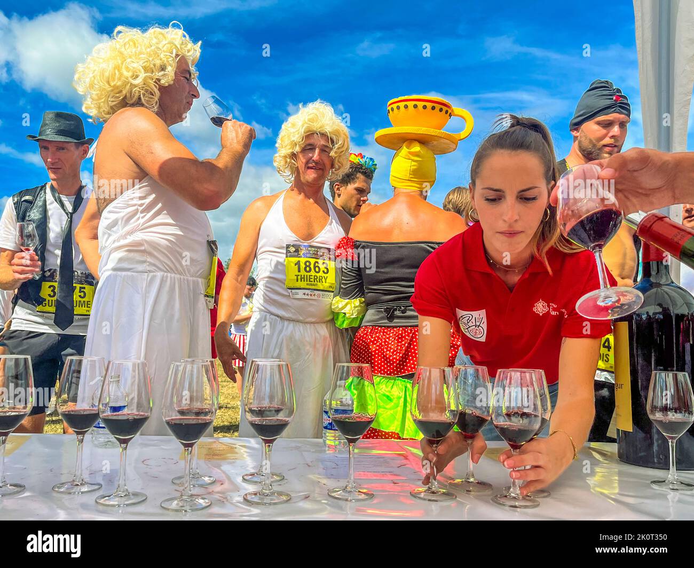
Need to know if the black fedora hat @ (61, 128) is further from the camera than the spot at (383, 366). Yes
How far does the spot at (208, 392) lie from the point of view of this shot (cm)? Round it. 153 cm
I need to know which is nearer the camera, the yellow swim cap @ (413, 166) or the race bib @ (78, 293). The yellow swim cap
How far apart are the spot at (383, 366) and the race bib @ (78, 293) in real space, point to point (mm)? 1414 mm
